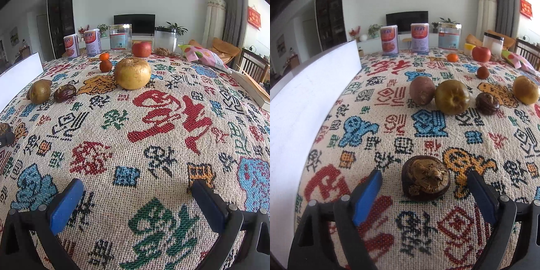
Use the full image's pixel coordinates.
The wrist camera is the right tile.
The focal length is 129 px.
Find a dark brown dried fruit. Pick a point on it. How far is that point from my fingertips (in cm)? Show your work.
Where the fingertips would meet: at (423, 171), depth ~ 13.1 cm
Dark brown dried fruit: at (426, 180), depth ~ 9.4 cm
Forward = object depth - fingertip depth = 9.4 - 13.1 = -3.7 cm
Right of the fingertips ~ 0.2 cm
Down from the fingertips ~ -0.2 cm
Straight-line distance = sqrt(forward**2 + right**2 + down**2) = sqrt((-3.7)**2 + 0.2**2 + (-0.2)**2) = 3.7 cm
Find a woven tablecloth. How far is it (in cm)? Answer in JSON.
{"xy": [467, 133], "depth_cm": 15.6}
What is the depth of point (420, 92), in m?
0.163
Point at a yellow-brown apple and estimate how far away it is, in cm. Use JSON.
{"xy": [526, 89], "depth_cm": 18.0}
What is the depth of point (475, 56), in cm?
35.2
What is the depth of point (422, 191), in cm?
9.3
